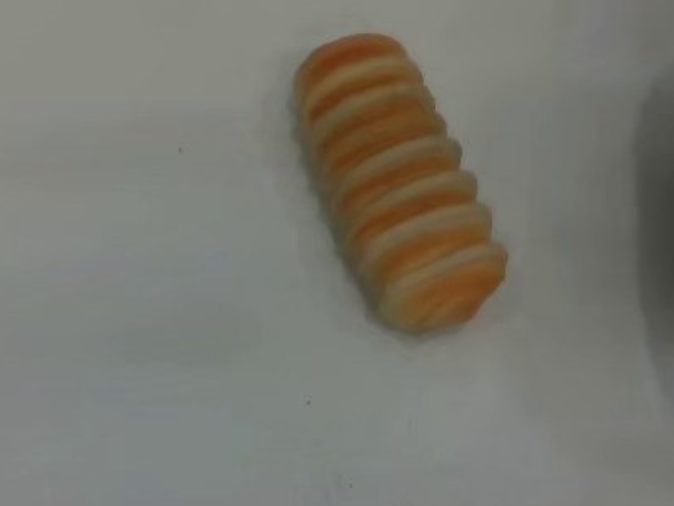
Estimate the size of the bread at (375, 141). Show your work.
Actual span ≈ 14.5 cm
Endpoints: (333, 42), (454, 325)
Span in pixels = √((454 - 333)² + (325 - 42)²) = 308 px
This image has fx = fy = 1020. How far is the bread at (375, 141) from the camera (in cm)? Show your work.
Distance = focal length · actual span / span in pixels = 1020 · 14.5 / 308 = 48.0 cm
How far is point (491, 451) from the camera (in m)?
0.45
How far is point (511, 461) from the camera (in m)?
0.45
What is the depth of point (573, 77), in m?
0.52
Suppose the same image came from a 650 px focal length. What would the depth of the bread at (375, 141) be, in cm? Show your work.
Distance = focal length · actual span / span in pixels = 650 · 14.5 / 308 = 30.6 cm
